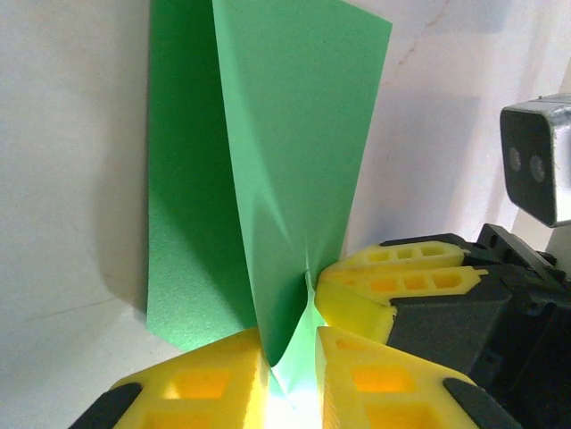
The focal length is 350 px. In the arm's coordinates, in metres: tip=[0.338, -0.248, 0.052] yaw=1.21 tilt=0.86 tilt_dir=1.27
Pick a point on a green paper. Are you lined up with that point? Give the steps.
Green paper: pixel (302, 60)
Going straight down, the gripper lands at: (217, 298)
Offset right in the picture ≈ 0.040 m
Offset up in the picture ≈ 0.070 m
Picture right, in the arm's axes = (cos(yaw), sin(yaw)) = (cos(1.21), sin(1.21)) = (0.353, 0.936)
Picture up, in the arm's axes = (-sin(yaw), cos(yaw)) = (-0.936, 0.353)
Move = offset right · picture right + offset up · picture up = 0.040 · (0.353, 0.936) + 0.070 · (-0.936, 0.353) = (-0.051, 0.062) m
Goal = tip + move = (0.338, -0.248) + (-0.051, 0.062) = (0.287, -0.186) m
Length of the move = √((-0.051)² + 0.062²) = 0.080 m
Lined up (within 0.02 m)? 0.080 ≥ 0.02, so no
